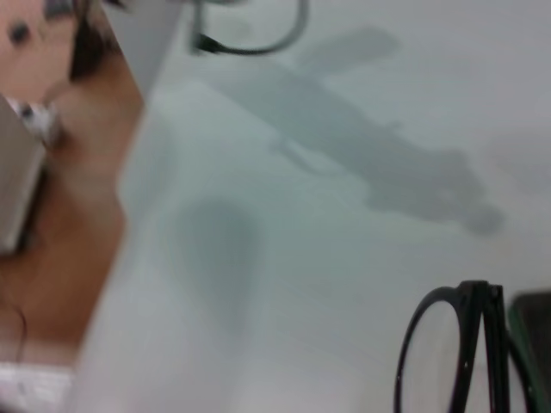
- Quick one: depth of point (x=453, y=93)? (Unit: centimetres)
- 42.1 centimetres.
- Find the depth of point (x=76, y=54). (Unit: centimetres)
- 140.5 centimetres.
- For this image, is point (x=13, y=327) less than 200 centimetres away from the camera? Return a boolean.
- True
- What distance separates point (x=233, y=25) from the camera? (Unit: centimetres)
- 49.1 centimetres.
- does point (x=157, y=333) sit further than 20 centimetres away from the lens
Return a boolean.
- True
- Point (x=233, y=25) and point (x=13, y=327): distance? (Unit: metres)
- 0.789 metres.
